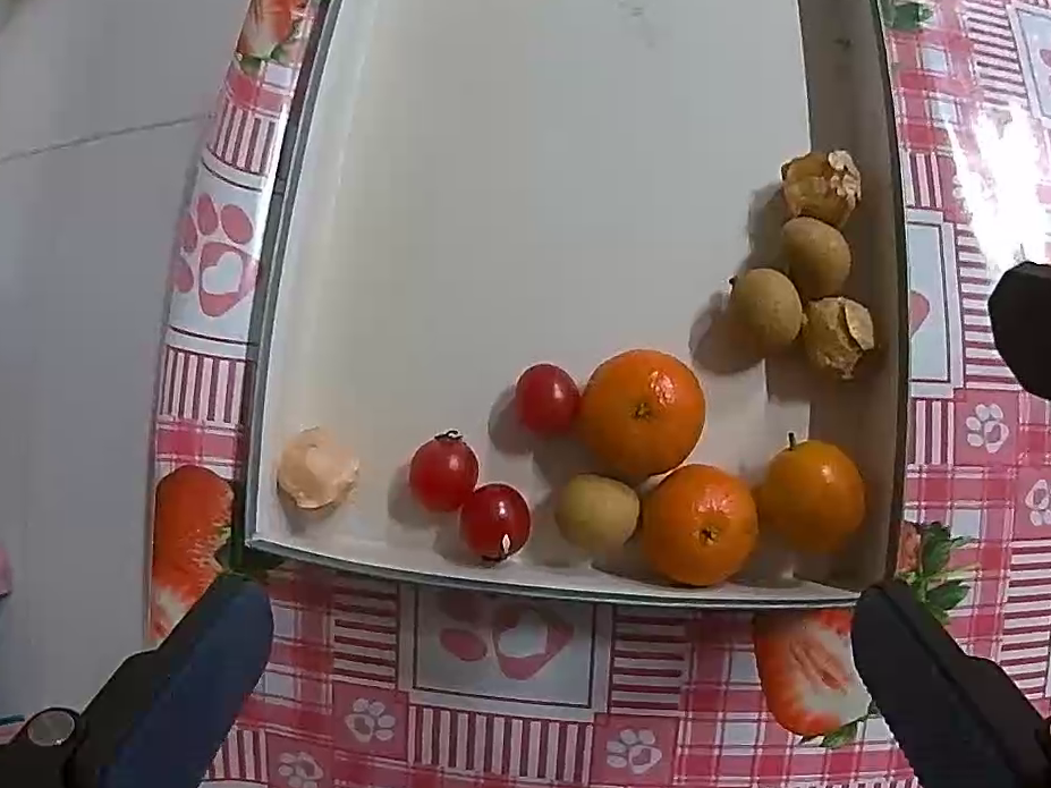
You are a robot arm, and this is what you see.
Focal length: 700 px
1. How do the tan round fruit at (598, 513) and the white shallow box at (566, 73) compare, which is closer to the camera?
the tan round fruit
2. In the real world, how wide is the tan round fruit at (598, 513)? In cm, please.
2.6 cm
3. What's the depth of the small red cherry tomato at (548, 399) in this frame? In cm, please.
22.4 cm
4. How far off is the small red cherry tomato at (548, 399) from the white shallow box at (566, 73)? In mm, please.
131 mm
